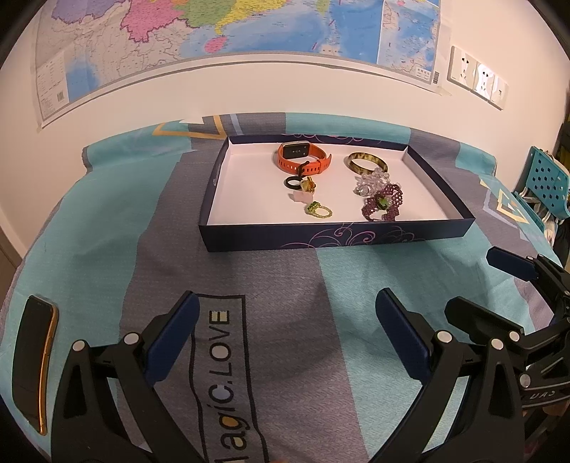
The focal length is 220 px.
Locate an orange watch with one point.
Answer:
(303, 160)

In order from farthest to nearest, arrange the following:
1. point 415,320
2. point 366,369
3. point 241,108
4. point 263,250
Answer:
1. point 241,108
2. point 263,250
3. point 366,369
4. point 415,320

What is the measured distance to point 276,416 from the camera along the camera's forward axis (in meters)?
0.095

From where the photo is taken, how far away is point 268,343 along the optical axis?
132mm

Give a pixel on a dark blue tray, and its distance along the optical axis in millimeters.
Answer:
[321,238], 182 millimeters

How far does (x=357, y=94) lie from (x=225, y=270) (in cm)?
36.5

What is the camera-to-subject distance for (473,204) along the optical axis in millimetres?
261

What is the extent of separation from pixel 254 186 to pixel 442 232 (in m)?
0.220

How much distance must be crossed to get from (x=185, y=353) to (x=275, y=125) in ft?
1.129

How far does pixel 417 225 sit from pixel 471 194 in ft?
0.761

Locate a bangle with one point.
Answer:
[367, 164]

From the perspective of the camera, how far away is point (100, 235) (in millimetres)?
182

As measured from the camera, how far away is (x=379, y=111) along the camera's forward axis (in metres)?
0.348

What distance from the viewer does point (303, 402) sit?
0.103 metres

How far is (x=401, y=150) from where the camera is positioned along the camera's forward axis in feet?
1.047

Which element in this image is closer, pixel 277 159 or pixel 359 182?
pixel 359 182

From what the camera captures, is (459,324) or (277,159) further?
(277,159)

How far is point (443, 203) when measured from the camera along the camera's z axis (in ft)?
0.801

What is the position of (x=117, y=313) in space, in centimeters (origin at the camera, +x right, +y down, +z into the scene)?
(-13.8, 6.8, 12.8)

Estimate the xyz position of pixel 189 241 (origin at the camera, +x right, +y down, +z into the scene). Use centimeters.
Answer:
(-9.0, 1.1, 18.8)
